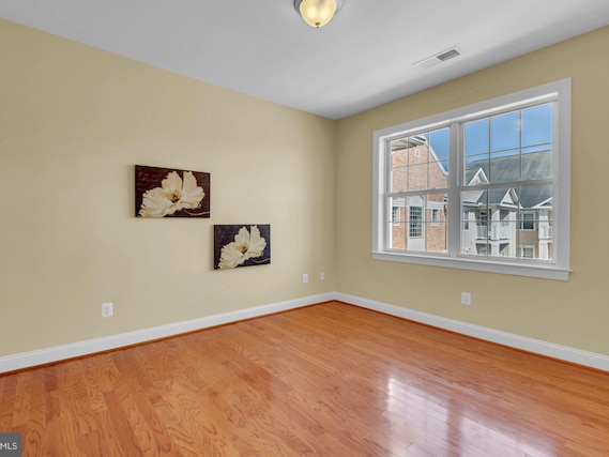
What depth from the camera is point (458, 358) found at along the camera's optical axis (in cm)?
277

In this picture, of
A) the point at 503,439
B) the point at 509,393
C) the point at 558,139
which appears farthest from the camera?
the point at 558,139

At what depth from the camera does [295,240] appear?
425cm

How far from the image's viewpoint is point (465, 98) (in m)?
3.31

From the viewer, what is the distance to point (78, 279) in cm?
259

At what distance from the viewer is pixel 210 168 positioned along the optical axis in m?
3.38

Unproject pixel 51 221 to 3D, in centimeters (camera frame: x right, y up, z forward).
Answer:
(-207, 6, 246)

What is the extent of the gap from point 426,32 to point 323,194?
2417 mm

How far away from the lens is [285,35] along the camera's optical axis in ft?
8.29

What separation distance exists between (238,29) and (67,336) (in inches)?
114

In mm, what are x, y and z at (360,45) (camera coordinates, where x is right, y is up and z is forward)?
(467, 1552, 2666)

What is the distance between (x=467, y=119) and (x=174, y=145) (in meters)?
3.06

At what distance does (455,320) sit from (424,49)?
267cm

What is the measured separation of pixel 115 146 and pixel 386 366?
3050 mm

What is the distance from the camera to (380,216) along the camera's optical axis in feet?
13.7

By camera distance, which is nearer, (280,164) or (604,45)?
(604,45)

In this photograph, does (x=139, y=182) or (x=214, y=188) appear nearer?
(x=139, y=182)

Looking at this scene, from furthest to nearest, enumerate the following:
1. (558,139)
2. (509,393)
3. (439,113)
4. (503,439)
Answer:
(439,113) > (558,139) > (509,393) > (503,439)

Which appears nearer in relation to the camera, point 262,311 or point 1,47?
point 1,47

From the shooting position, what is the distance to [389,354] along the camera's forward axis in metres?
2.81

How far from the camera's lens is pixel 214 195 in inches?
135

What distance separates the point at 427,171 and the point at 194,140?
270 centimetres

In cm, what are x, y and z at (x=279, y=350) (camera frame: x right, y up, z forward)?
(-23, -112, 286)
